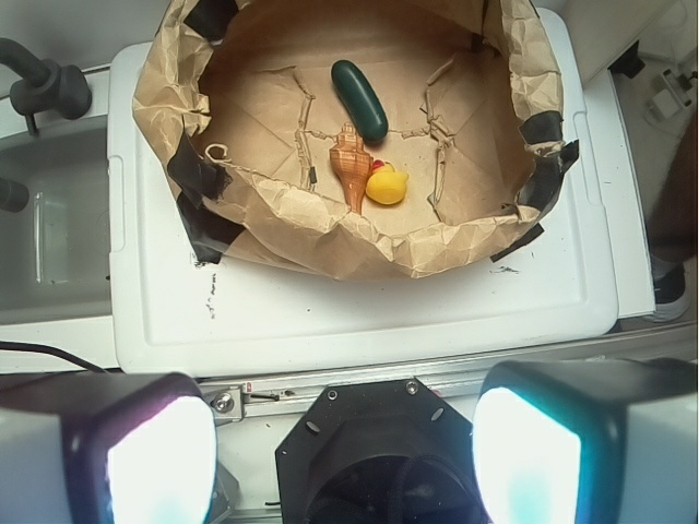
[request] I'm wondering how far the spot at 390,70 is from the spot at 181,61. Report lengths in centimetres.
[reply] 17.4
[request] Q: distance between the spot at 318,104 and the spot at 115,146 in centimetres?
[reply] 18.1
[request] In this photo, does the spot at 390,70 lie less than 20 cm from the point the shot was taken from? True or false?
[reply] false
